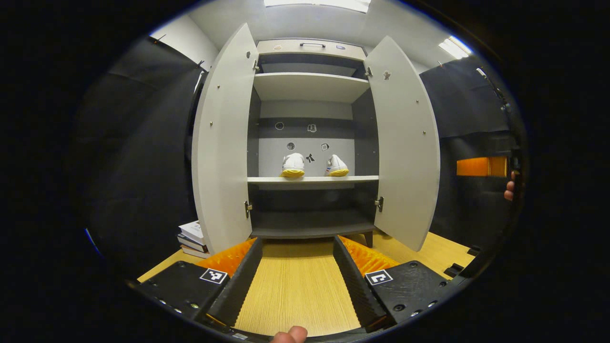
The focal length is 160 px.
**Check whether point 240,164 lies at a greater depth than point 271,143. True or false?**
False

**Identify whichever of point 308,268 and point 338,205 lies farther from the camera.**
The more distant is point 338,205.

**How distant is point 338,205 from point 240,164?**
It comes to 55.5 cm.

